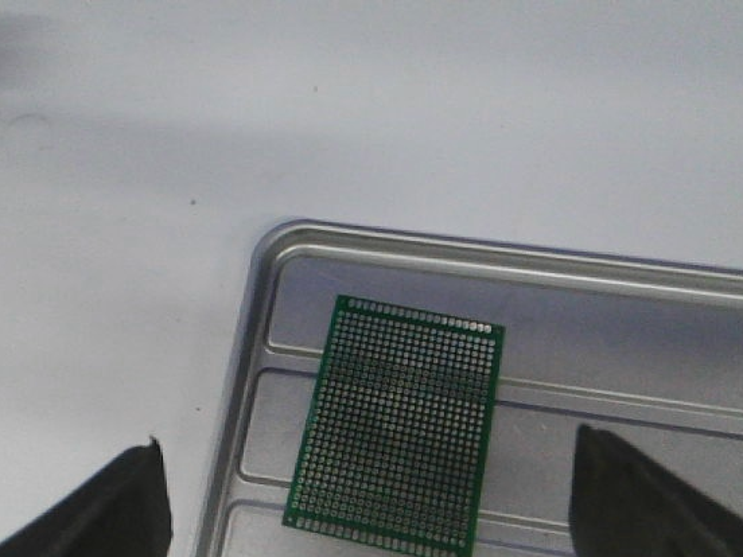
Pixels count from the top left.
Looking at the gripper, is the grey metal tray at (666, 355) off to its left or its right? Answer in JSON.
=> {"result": "right"}
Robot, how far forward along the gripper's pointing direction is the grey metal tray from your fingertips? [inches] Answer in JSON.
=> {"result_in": 4.4}
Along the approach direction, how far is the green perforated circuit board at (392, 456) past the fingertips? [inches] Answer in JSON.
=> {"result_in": 3.5}
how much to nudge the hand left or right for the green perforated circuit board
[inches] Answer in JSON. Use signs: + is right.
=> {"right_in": 0.3}
